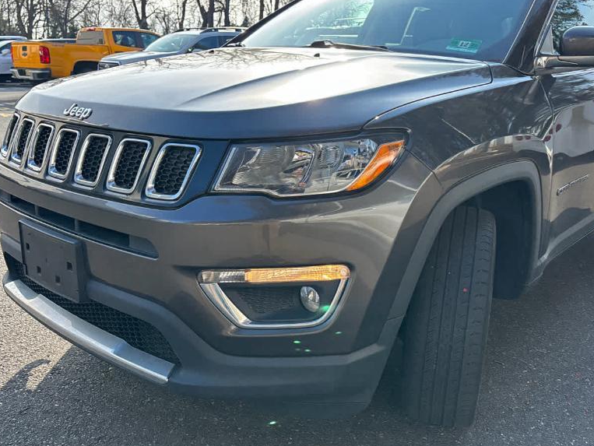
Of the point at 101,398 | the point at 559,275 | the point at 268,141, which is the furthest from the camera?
the point at 559,275

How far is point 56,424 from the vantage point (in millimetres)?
2139

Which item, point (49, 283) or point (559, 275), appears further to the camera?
point (559, 275)

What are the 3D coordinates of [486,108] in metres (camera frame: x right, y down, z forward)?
(0.60, -0.36, 1.91)

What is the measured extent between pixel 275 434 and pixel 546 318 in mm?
1607

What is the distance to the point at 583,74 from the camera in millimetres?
2555

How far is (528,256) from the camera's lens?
2.23 m

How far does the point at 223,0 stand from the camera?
34.5m

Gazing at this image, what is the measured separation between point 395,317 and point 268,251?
43 centimetres

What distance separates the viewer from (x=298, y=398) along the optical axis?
169cm

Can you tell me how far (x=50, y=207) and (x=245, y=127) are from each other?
699 millimetres

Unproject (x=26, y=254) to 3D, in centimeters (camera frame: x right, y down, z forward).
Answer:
(-85, 10, 201)

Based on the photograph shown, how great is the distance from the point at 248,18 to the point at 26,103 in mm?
36413

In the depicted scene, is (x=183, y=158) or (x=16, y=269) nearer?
(x=183, y=158)

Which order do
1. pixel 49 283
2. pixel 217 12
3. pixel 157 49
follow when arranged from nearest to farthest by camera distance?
pixel 49 283, pixel 157 49, pixel 217 12

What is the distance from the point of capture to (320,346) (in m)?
1.64

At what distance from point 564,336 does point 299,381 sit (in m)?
1.72

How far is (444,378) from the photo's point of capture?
76.3 inches

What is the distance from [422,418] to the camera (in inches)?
78.7

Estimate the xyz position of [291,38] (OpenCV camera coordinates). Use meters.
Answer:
(-0.03, -0.89, 2.94)

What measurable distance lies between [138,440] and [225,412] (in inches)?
11.9

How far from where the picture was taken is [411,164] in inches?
63.5

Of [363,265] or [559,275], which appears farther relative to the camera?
[559,275]
